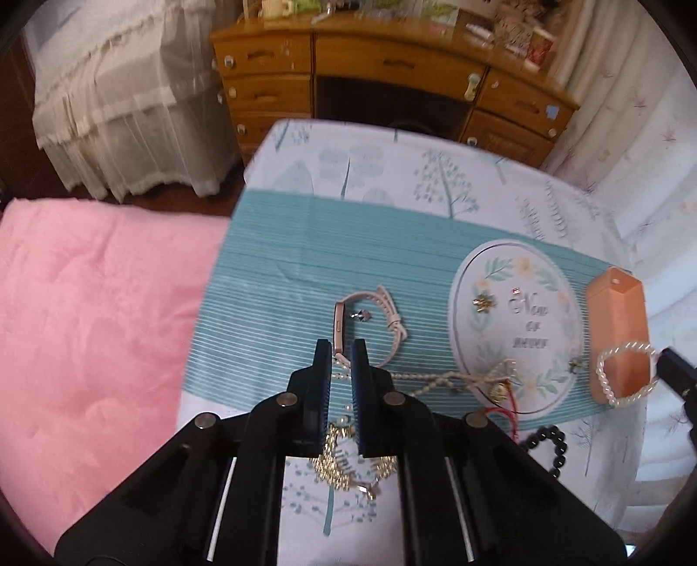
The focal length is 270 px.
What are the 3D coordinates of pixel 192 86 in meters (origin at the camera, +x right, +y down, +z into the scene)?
(-0.532, -0.669, 0.664)

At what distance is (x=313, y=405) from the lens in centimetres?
7.5

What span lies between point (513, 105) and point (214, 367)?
0.96 m

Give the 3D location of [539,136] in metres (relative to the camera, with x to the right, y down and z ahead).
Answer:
(0.671, -0.470, 0.637)

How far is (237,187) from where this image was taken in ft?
3.60

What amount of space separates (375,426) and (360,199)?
10.21 inches

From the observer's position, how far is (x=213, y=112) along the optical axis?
32.44 inches

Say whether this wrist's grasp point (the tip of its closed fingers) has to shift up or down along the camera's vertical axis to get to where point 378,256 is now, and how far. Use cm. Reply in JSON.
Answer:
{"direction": "up", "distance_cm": 5.3}

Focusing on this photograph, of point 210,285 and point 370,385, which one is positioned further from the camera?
point 210,285

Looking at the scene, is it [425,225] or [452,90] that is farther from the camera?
[452,90]

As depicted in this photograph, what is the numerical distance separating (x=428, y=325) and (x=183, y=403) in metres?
0.24

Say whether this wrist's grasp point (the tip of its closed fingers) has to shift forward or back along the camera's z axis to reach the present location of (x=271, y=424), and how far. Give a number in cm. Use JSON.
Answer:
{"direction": "back", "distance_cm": 6.8}

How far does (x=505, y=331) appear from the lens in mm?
232

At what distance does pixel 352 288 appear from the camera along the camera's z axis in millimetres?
247

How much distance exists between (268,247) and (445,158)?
271mm

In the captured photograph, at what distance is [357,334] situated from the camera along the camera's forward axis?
0.751 ft

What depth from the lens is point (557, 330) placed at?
23.1 cm

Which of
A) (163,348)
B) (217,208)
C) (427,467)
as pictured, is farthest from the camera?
(217,208)

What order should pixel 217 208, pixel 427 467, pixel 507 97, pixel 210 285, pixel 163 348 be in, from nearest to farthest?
pixel 427 467 < pixel 210 285 < pixel 163 348 < pixel 507 97 < pixel 217 208

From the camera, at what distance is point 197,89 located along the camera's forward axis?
27.18 inches

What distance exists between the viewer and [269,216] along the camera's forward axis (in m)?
0.28

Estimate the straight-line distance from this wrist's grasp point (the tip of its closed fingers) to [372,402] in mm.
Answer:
55

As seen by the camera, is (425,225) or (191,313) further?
(191,313)

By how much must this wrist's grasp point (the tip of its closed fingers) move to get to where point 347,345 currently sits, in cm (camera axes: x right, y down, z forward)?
(0.5, 2.7, 9.3)

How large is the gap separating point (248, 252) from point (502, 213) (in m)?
0.31

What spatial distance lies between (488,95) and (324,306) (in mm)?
809

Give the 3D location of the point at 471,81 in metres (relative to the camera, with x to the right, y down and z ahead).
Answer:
(0.378, -0.564, 0.564)
